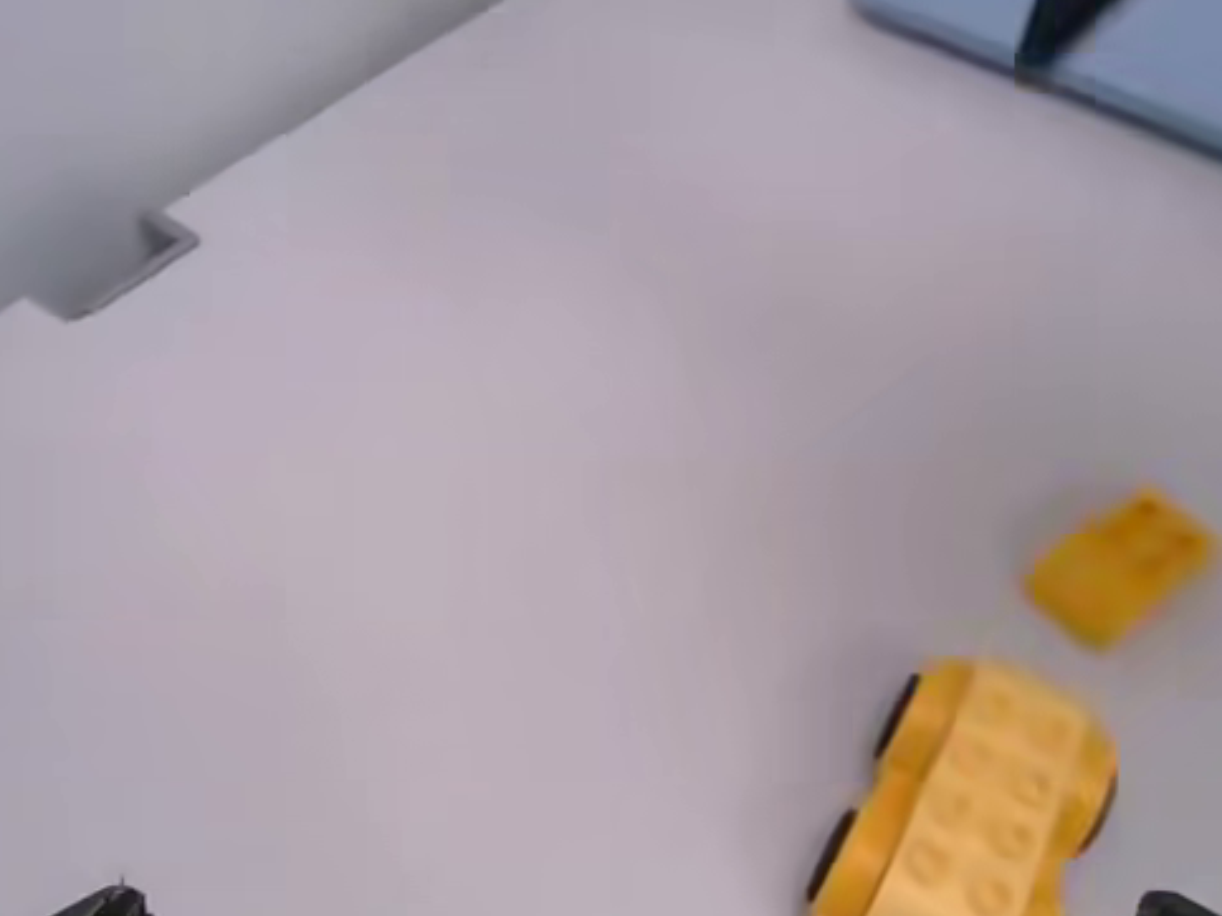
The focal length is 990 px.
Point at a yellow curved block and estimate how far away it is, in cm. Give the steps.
Location: (932, 897)
Endpoints: (872, 793), (1059, 887)
Size in pixels = sqrt((1059 - 872)^2 + (887 - 793)^2) = 209 px
True size ≈ 5.0 cm
Distance = focal length * true size / size in pixels = 990 * 5.0 / 209 = 23.7 cm
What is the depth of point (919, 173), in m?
0.442
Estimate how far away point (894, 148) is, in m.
0.453
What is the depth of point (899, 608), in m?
0.321
